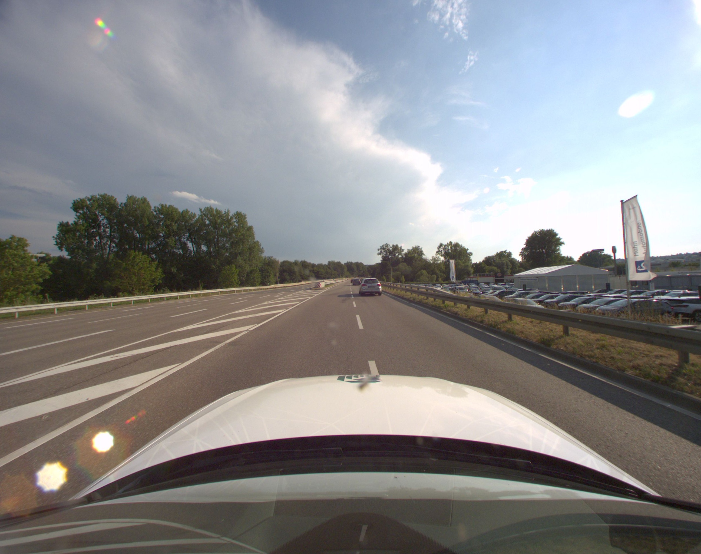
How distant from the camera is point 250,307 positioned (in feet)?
48.5

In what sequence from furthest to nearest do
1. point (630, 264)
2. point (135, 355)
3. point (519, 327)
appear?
point (630, 264)
point (519, 327)
point (135, 355)

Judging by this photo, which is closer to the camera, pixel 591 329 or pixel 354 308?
pixel 591 329

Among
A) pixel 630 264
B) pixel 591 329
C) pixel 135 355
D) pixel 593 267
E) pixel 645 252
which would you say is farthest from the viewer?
pixel 593 267

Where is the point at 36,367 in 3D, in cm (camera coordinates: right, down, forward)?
(-597, 170, 490)

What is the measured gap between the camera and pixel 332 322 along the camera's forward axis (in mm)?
9135

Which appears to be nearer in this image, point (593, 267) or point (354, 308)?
point (354, 308)

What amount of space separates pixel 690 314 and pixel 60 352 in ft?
107

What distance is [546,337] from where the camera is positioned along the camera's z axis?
5628 millimetres

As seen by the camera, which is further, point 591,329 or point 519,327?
point 519,327

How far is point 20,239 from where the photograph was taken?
25321 mm

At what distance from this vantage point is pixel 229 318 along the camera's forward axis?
1060 centimetres

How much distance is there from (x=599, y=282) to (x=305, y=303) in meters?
54.3

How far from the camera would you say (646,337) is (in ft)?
12.8

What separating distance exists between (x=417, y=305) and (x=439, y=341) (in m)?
8.24

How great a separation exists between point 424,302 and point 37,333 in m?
16.2

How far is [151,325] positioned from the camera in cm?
1013

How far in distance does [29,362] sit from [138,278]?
42.0 meters

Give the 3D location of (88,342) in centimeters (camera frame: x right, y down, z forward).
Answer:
(-731, 182, 719)

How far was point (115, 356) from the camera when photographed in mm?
5368

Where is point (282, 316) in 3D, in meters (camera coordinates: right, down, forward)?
(-2.95, 1.66, 10.66)

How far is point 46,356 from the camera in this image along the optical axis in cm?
590

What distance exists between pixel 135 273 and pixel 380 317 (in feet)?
152
